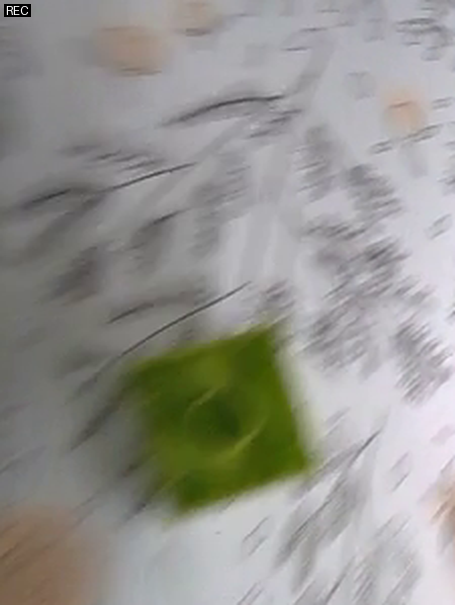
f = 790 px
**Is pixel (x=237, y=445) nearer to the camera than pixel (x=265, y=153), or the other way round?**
Pixel (x=237, y=445)

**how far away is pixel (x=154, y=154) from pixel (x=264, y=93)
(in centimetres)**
3.1 centimetres

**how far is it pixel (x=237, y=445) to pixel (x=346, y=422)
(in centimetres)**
3.7 centimetres

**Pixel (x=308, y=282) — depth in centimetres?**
18.5 centimetres

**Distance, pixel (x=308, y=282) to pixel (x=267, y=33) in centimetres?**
6.1 centimetres

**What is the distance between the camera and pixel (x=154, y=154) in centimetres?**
18.4 centimetres

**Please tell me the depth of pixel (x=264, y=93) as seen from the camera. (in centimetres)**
19.1 centimetres

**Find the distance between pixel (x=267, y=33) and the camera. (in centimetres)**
19.4 centimetres

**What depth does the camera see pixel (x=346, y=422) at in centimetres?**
18.0 centimetres

